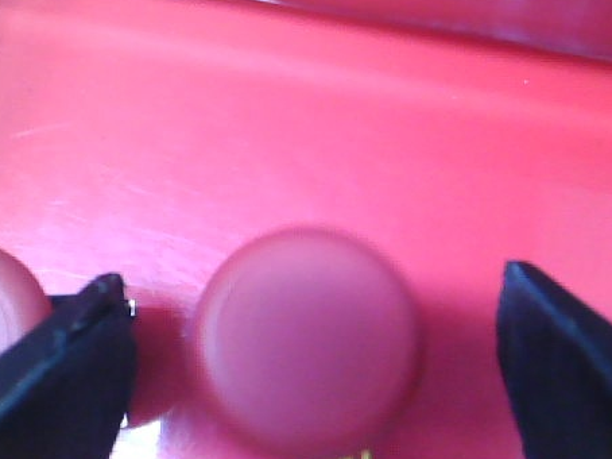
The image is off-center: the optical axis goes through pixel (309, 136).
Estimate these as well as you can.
What is the camera-relative position of the red button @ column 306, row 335, in inches, with the axes x right, y down, z forward?
Answer:
[0.0, 1.3, 4.3]
